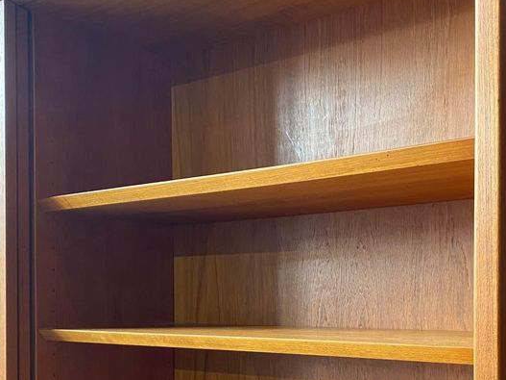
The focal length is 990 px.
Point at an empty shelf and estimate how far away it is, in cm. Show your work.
Position in the image: (295, 189)
Opposite edges: (45, 208), (471, 169)
Span in pixels = sqrt((471 - 45)^2 + (208 - 169)^2) = 428 px
Real span: about 73.0 cm
Depth = focal length * real span / span in pixels = 990 * 73.0 / 428 = 168.9 cm
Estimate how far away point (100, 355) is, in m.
2.117
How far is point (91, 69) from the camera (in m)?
2.090
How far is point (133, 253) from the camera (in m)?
2.178
